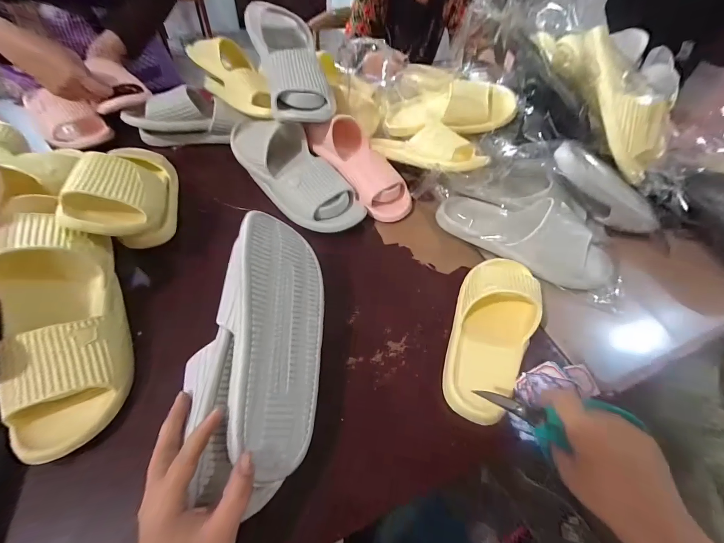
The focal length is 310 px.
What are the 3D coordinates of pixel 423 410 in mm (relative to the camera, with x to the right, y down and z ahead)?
(74, 167, 373)

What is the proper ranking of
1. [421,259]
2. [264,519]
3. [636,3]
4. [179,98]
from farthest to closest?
[636,3] → [179,98] → [421,259] → [264,519]

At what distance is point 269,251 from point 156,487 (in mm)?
221

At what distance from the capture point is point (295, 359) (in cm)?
32.4

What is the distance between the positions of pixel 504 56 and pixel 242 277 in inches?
24.68

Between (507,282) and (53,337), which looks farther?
(507,282)

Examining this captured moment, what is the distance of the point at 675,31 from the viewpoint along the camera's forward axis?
912 millimetres

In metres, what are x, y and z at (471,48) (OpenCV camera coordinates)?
(0.225, -0.456, 0.634)

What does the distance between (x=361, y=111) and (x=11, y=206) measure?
20.26 inches

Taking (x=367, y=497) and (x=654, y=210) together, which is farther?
(x=654, y=210)

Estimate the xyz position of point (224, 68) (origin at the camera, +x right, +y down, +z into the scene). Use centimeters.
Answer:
(-25.7, -37.9, 57.8)

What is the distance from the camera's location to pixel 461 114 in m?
0.557

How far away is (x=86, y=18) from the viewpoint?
590 millimetres

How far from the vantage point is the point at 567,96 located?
0.509 metres

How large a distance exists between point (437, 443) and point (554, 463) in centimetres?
11.6

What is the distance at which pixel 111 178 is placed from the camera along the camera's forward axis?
0.391 meters

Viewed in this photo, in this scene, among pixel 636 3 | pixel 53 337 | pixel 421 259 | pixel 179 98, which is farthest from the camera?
pixel 636 3

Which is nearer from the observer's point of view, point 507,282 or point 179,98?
point 507,282

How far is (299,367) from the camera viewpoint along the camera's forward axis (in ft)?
1.063

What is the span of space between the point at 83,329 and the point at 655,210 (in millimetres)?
826

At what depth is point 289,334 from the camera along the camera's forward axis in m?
0.328

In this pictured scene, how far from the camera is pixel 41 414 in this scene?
31.8cm

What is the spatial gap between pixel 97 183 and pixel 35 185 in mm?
153
